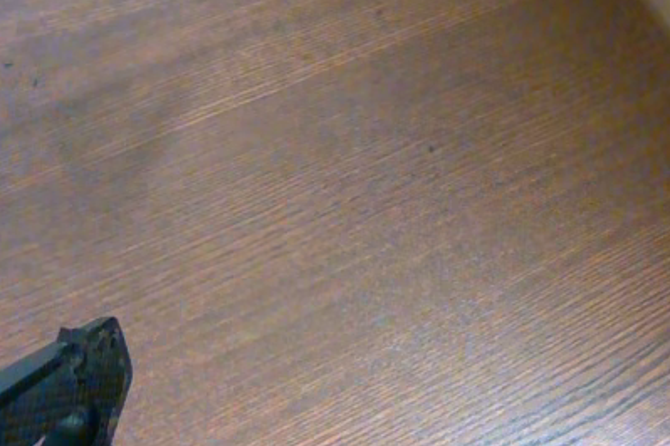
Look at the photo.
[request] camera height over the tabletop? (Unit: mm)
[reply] 335 millimetres
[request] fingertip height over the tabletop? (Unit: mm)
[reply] 234 millimetres
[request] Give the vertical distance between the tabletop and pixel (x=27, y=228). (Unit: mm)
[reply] 0 millimetres
